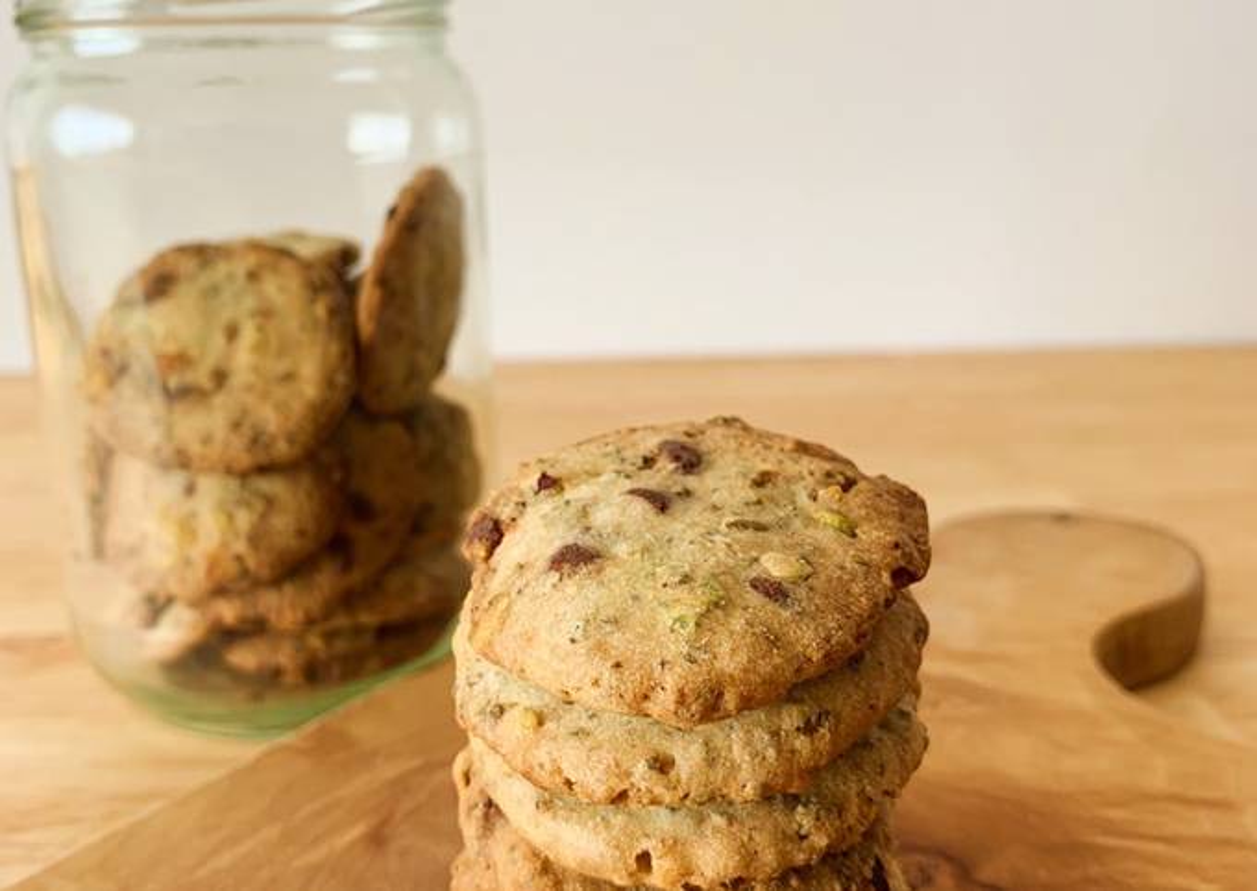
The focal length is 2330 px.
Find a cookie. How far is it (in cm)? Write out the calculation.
Pixel: (699, 749)
Edges: (477, 738), (914, 690)
Apparent size = √((914 − 477)² + (738 − 690)²) = 440 px
Actual size ≈ 6.7 cm
Depth = focal length × actual size / apparent size = 2330 × 6.7 / 440 = 35.5 cm
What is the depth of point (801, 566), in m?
0.365
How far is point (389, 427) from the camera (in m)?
0.480
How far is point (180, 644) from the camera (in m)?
0.472
